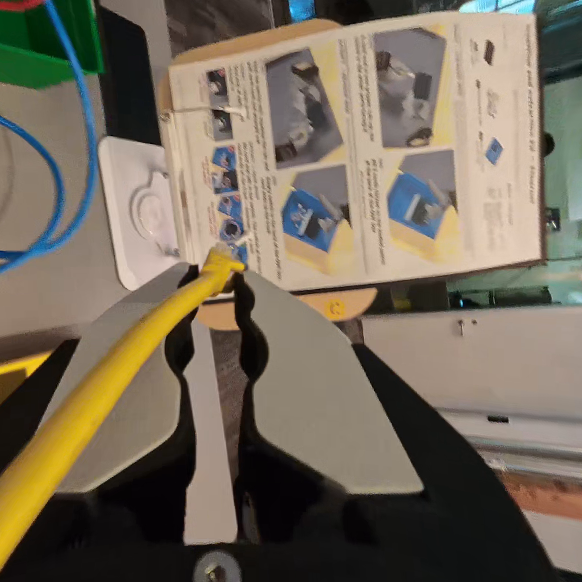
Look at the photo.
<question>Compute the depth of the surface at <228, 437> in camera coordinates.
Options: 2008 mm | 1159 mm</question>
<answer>2008 mm</answer>
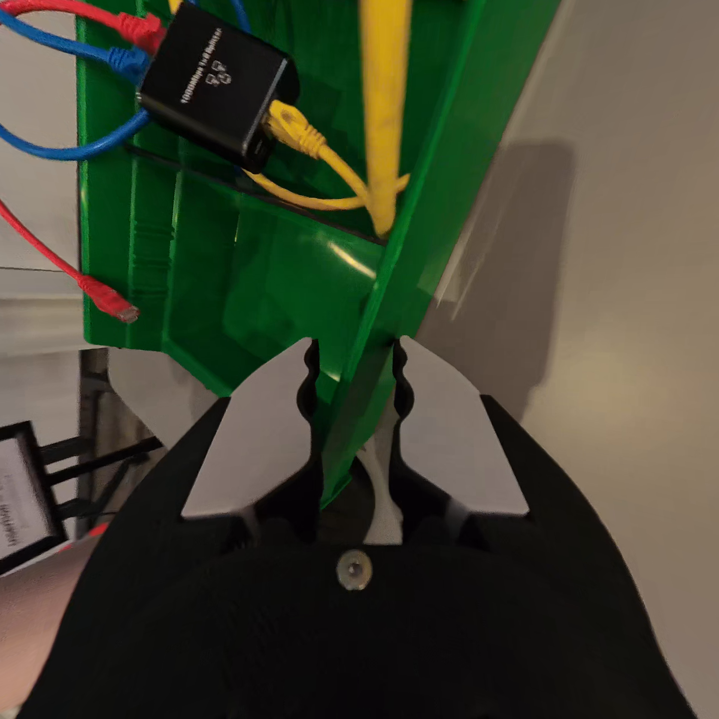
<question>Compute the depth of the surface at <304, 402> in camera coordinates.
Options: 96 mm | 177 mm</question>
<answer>96 mm</answer>
